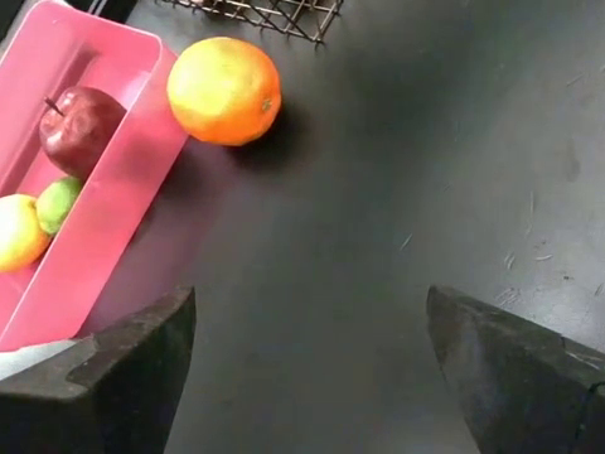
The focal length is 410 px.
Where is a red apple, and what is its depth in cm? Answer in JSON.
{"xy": [82, 128], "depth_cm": 28.3}
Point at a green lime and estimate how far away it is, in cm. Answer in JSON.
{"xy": [58, 203], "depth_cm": 31.8}
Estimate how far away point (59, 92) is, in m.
0.405
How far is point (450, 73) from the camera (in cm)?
25.9
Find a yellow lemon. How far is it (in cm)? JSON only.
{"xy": [6, 233], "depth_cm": 33.1}
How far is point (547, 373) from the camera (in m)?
0.065
